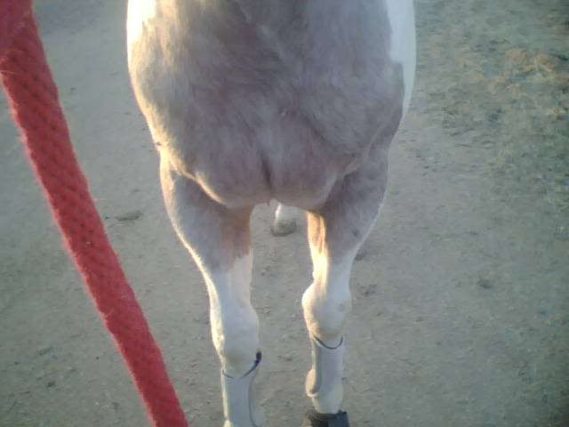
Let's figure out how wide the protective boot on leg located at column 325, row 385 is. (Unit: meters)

0.09

